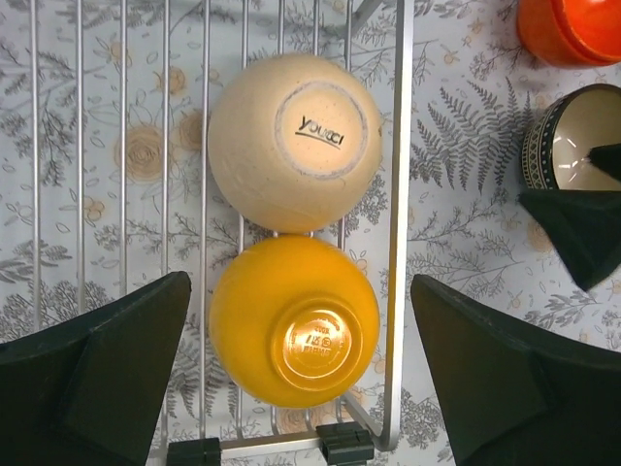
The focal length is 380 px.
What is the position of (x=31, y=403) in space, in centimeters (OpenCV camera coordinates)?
(-4.7, 2.9, 6.5)

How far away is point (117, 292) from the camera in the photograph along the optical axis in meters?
0.267

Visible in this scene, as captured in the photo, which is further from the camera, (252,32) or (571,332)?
(571,332)

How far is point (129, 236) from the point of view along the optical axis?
0.267m

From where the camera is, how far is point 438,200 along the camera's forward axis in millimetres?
334

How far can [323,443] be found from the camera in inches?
9.13

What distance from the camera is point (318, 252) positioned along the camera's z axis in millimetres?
225

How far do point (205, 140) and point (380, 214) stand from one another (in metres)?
0.152

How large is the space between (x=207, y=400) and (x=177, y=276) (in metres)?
0.186

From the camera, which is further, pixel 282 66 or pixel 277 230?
pixel 277 230

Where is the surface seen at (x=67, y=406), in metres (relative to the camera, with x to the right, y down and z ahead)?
(-0.047, 0.034, 0.075)

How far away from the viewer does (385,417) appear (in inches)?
9.00

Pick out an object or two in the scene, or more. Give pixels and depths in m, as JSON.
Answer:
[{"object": "beige bowl", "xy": [293, 141], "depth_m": 0.187}, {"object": "yellow bowl", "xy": [293, 321], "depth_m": 0.196}]

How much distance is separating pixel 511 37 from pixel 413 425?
36.6 centimetres

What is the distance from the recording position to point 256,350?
202 millimetres

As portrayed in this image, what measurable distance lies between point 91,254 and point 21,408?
22.1 cm

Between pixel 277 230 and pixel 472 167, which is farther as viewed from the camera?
pixel 472 167

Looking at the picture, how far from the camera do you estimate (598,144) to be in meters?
0.337
